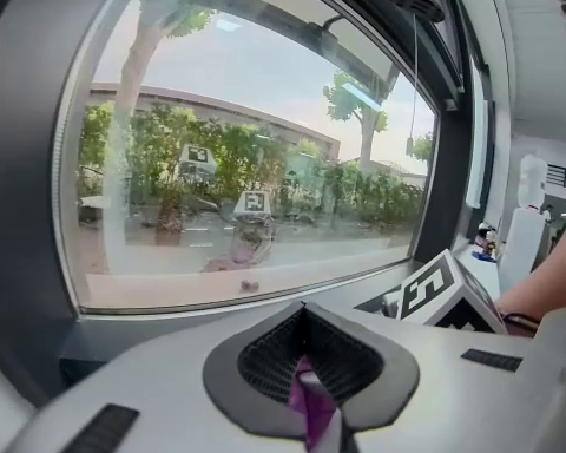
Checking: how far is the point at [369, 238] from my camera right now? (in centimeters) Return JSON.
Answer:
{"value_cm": 41.8}
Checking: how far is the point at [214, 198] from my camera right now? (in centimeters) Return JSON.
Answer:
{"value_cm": 23.2}
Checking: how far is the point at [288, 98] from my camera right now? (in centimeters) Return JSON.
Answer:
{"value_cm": 23.2}
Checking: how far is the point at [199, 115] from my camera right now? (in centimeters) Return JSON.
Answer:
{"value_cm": 19.2}
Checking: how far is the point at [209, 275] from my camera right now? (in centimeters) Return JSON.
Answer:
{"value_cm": 25.7}
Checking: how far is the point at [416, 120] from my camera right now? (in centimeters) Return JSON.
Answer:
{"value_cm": 39.6}
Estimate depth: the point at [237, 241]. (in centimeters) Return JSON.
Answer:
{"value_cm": 26.5}
